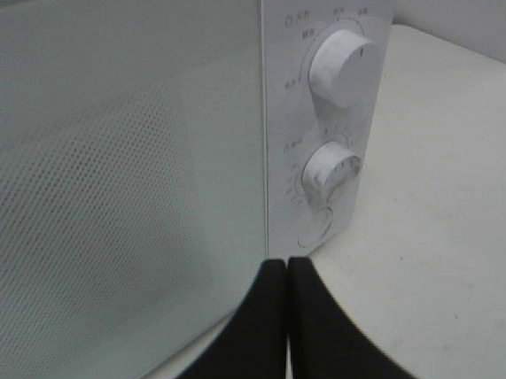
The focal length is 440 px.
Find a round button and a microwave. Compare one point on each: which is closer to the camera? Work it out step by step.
Round button: at (346, 65), depth ≈ 24.3 cm
Microwave: at (186, 118), depth ≈ 20.0 cm
Comparison: 20.0 < 24.3
Answer: microwave
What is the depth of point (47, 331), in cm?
21.3
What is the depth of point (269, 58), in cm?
22.4
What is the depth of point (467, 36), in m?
0.752
